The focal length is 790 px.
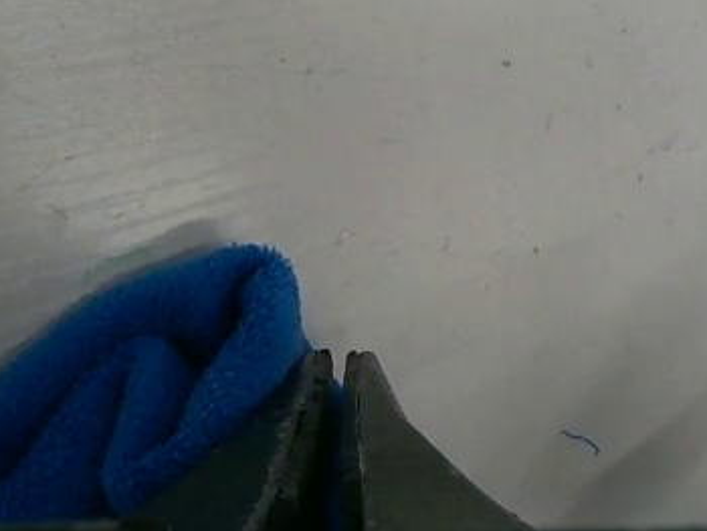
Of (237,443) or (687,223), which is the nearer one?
(237,443)

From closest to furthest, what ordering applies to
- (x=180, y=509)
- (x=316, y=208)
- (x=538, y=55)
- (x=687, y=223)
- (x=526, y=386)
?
(x=180, y=509), (x=316, y=208), (x=538, y=55), (x=526, y=386), (x=687, y=223)

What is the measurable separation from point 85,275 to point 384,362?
0.070 m

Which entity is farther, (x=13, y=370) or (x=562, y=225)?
(x=562, y=225)

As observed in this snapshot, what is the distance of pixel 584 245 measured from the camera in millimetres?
209

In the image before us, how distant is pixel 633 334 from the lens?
0.768 ft

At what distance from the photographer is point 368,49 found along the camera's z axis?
152mm

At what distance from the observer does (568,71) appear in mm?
190

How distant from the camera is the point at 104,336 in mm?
124

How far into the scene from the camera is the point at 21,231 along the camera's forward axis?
12.1cm

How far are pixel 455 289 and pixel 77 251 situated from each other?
8.8 centimetres

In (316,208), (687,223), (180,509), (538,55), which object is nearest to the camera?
(180,509)

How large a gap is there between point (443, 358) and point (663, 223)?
92 millimetres

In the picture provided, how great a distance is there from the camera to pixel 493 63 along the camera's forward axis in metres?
0.173

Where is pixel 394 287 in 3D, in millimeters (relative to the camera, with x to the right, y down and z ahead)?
(9, 5, 171)

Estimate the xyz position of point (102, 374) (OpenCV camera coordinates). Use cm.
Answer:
(-3.8, 1.7, 12.3)

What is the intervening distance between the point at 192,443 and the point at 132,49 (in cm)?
6.2

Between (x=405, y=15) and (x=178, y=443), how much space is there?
0.093 meters

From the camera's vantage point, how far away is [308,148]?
0.149 metres

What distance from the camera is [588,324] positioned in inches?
8.60

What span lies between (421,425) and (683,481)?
0.465ft

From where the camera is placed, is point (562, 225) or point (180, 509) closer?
point (180, 509)

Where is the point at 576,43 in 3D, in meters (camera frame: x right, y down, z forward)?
(0.055, -0.055, 0.189)
